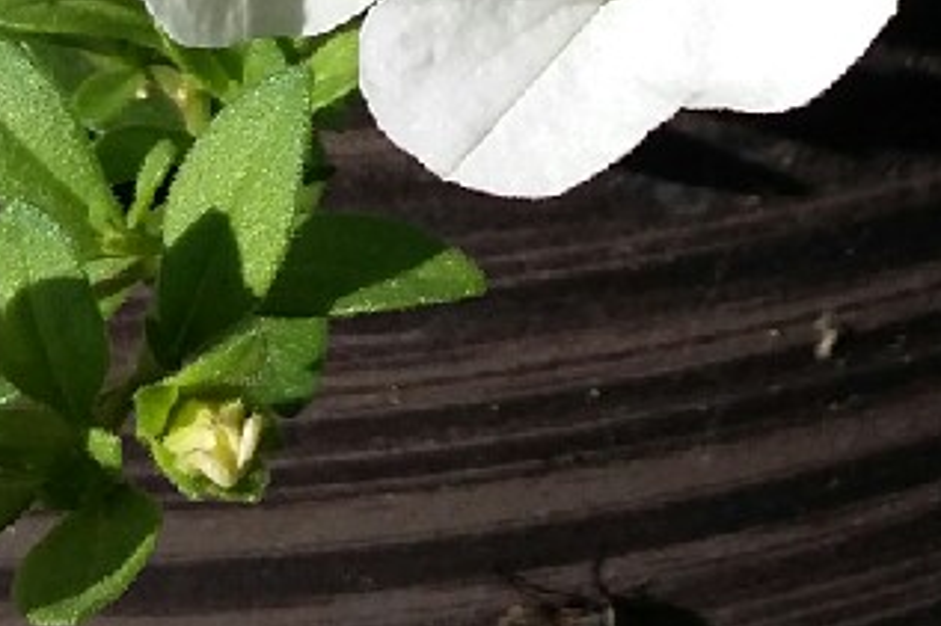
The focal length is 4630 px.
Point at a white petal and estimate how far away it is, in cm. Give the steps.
Location: (509, 78)
Edge pixels: (360, 51), (678, 108)
Size in the image = √((678 - 360)² + (108 - 51)²) = 323 px
Real size ≈ 1.4 cm
Distance = focal length · real size / size in the image = 4630 · 1.4 / 323 = 20.1 cm
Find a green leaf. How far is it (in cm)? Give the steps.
Location: (230, 215)
Edge pixels: (170, 363), (289, 69)
Size in the image = √((289 - 170)² + (363 - 69)²) = 317 px
Real size ≈ 1.4 cm
Distance = focal length · real size / size in the image = 4630 · 1.4 / 317 = 20.4 cm
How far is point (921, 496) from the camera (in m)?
0.245
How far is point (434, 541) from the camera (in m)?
0.237
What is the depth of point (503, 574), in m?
0.238
